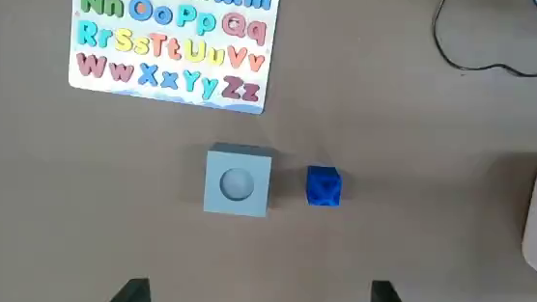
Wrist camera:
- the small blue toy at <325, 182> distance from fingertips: 39 cm
